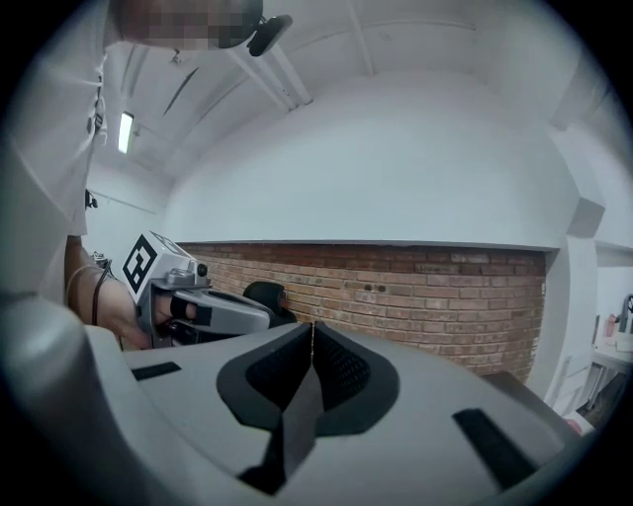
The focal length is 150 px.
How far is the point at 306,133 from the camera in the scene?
38.38 inches

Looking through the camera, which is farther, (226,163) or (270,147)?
(226,163)

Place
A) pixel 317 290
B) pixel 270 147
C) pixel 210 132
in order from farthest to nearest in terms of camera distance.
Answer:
pixel 210 132
pixel 270 147
pixel 317 290

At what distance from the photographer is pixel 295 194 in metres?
0.894

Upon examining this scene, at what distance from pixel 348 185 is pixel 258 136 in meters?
1.243

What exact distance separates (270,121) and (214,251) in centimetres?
153.1

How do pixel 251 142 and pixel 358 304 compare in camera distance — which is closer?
pixel 358 304

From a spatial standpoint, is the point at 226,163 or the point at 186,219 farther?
the point at 186,219

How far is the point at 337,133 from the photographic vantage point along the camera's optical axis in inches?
33.62

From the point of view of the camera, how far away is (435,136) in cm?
59.1

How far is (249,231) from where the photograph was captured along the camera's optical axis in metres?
1.009

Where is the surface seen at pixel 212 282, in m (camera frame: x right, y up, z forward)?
(-1.116, -0.319, 1.353)

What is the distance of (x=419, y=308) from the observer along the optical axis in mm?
638

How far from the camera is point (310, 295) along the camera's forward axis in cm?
89.1

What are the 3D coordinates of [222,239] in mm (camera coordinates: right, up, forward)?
(-832, 104, 1150)

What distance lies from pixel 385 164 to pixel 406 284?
2.093 ft

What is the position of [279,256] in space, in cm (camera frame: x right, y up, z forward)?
(-28.0, -3.4, 103.5)

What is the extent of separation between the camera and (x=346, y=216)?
0.734 metres

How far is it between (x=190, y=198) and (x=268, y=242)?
192.0 centimetres

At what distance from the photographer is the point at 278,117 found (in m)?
1.204

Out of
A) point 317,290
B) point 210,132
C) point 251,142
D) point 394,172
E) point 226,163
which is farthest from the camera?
point 210,132

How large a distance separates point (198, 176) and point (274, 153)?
5.654 ft

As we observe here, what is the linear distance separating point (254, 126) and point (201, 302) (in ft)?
6.775
